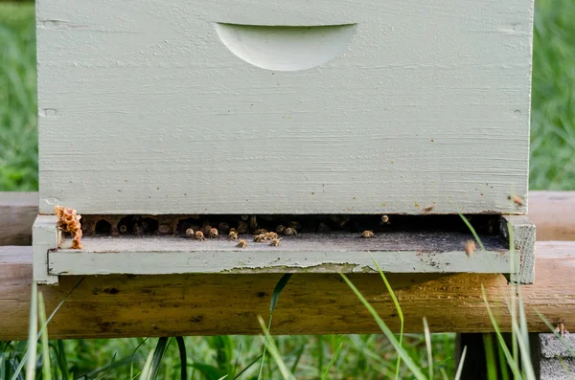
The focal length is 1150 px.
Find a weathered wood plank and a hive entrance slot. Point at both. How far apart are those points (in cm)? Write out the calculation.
Weathered wood plank: at (282, 255), depth ≈ 93.2 cm
Hive entrance slot: at (284, 223), depth ≈ 105.0 cm
Offset in the image plane ≈ 2.2 cm
Depth offset = 105.0 − 93.2 = 11.8 cm
Total distance = √(offset in the image plane² + depth offset²) = √(2.2² + 11.8²) = 12.0 cm
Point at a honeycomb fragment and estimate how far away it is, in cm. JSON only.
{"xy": [70, 224], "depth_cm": 94.2}
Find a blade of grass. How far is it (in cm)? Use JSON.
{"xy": [518, 288], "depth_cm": 89.8}
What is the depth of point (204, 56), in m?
0.954
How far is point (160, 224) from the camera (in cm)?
101.4
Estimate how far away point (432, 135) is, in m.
0.972
